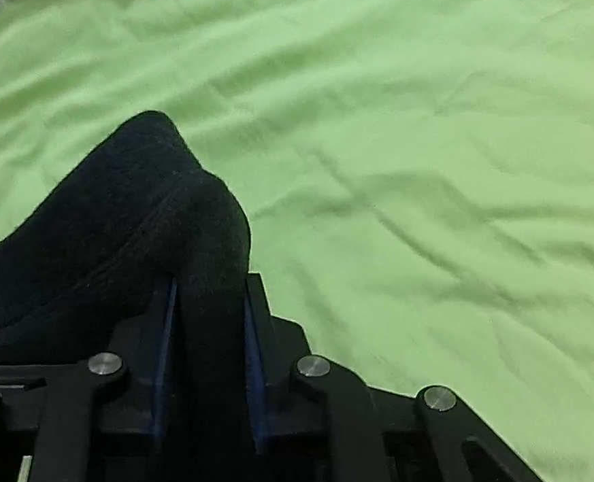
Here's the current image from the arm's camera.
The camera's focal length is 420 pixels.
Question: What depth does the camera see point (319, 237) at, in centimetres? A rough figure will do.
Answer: 20 cm.

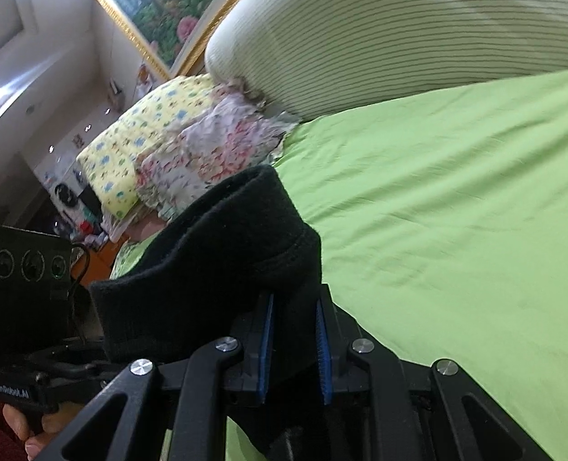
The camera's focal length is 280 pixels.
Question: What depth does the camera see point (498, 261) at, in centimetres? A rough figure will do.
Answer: 18 cm.

